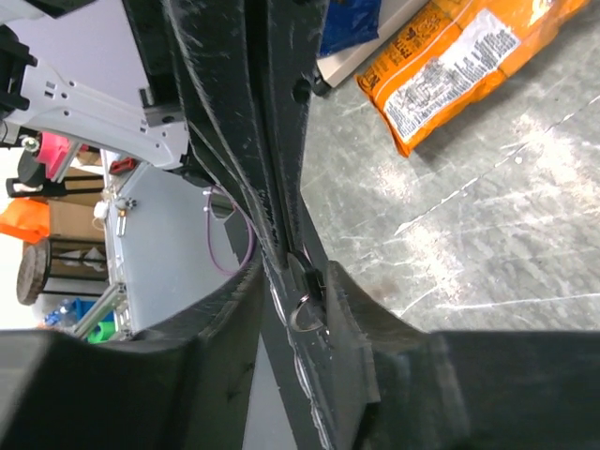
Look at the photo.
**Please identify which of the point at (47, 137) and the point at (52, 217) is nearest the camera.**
the point at (47, 137)

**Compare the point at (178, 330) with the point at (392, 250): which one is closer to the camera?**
the point at (178, 330)

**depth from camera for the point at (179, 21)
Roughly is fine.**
approx. 4 inches

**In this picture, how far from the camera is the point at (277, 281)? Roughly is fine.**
approx. 22 inches

